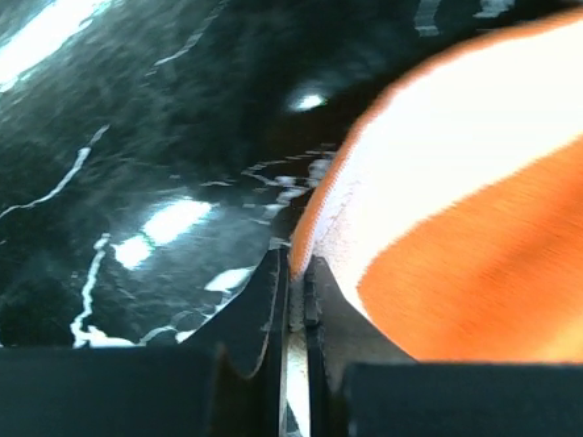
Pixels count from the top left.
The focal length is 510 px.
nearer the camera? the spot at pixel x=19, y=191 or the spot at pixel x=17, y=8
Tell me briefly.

The spot at pixel x=17, y=8.

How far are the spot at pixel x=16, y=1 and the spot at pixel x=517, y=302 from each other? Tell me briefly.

That's roughly 8.0 inches.

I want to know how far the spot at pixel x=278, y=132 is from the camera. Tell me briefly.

The camera is 6.8 inches from the spot at pixel x=278, y=132.

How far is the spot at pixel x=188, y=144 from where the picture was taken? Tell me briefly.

Around 6.8 inches.

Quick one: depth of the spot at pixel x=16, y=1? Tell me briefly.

Approximately 5.8 inches.

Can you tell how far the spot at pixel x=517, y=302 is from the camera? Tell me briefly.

Depth: 8.0 inches.

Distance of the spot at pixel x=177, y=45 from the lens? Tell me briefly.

It's 6.2 inches away.

